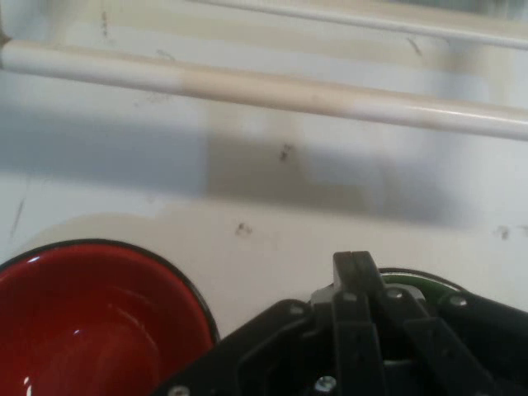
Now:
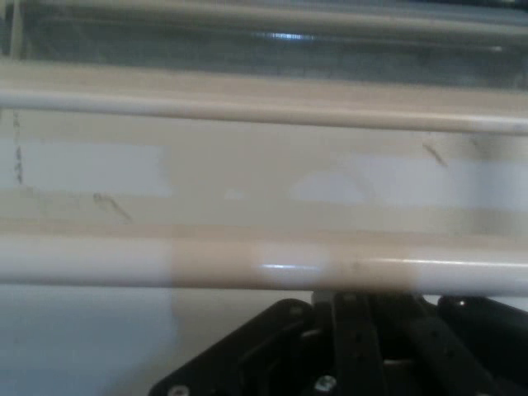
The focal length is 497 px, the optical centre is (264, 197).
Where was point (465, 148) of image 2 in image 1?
[442, 43]
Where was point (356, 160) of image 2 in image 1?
[355, 45]
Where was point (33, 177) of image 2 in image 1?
[114, 33]
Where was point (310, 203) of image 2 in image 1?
[315, 73]
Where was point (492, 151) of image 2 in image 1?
[463, 47]
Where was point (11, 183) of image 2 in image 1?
[99, 36]
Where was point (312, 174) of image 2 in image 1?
[319, 52]
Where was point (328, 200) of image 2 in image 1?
[329, 73]
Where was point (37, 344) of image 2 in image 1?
[121, 141]
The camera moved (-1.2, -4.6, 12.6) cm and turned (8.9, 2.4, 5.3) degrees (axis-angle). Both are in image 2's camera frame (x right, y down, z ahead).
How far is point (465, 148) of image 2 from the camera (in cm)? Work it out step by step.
Match in image 1: (442, 43)
Lens distortion: small
With the camera's turn undone = (442, 43) rotated by (-8.9, -2.4, -5.3) degrees = (402, 112)
Shift in x = 402 - 465 = -63 px
Pixels from centre = 402 - 264 = 138 px
Depth = (focal length * move right - pixels from centre * move ahead) / shift = (497 * (-1.2) - 138 * 12.6) / (-63) = (-596.4 - 1738.8) / (-63) = -2335.2 / (-63) = 37.1 cm
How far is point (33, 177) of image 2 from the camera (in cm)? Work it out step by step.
Match in image 1: (114, 33)
Lens distortion: small
With the camera's turn undone = (114, 33) rotated by (-8.9, -2.4, -5.3) degrees = (86, 128)
Shift in x = 86 - 33 = 53 px
Pixels from centre = 86 - 264 = -178 px
Depth = (focal length * move right - pixels from centre * move ahead) / shift = (497 * (-1.2) - (-178) * 12.6) / 53 = (-596.4 - (-2242.8)) / 53 = 1646.4 / 53 = 31.1 cm
